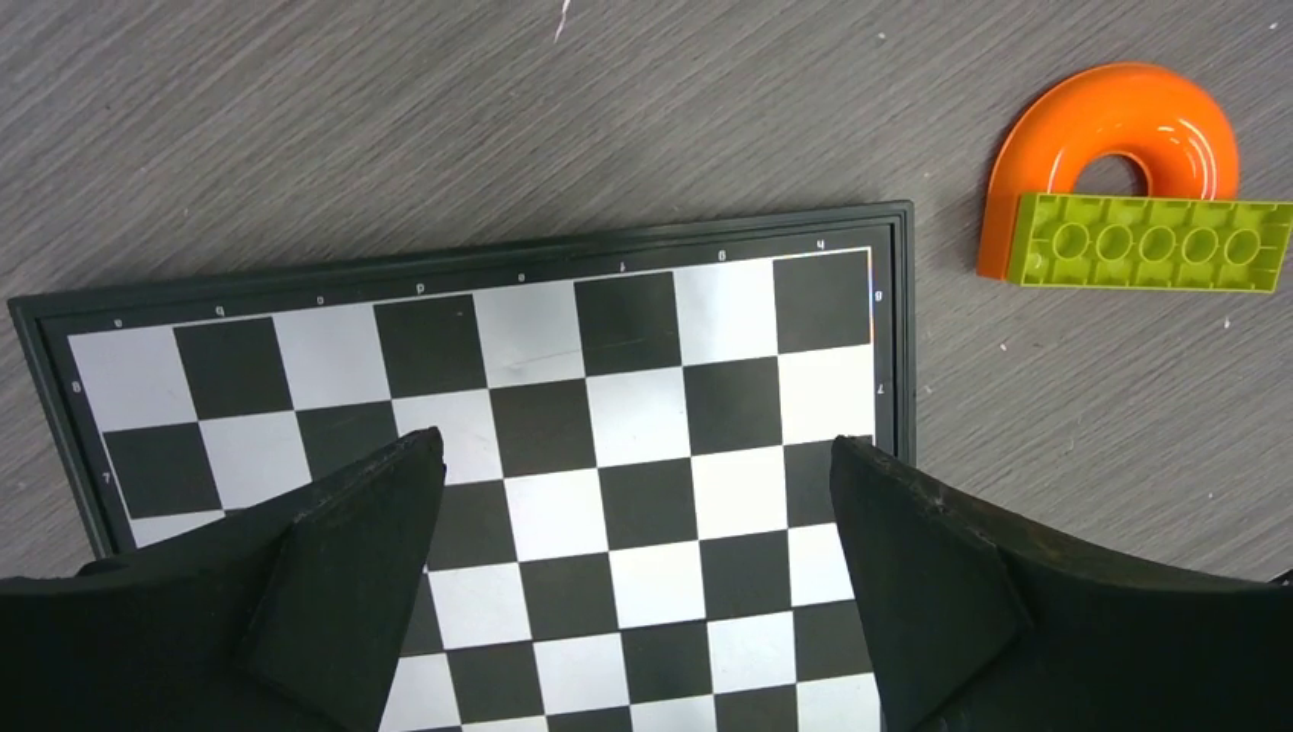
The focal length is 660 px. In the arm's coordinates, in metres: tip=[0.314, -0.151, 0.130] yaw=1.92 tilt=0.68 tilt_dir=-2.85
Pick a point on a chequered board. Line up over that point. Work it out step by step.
Chequered board: at (610, 382)
Where the gripper would land: (626, 370)
Error right in the picture ≈ -0.006 m
Error up in the picture ≈ -0.004 m
Picture right, in the arm's axes = (cos(yaw), sin(yaw)) = (cos(1.92), sin(1.92)) = (-0.342, 0.940)
Picture up, in the arm's axes = (-sin(yaw), cos(yaw)) = (-0.940, -0.342)
Move = error right * picture right + error up * picture up = -0.006 * (-0.342, 0.940) + (-0.004) * (-0.940, -0.342) = (0.006, -0.004) m
Goal = tip + move = (0.314, -0.151) + (0.006, -0.004) = (0.320, -0.155) m
Length of the move = sqrt(0.006^2 + (-0.004)^2) = 0.007 m
Already lined up (within 0.02 m)? 0.007 < 0.02, so yes
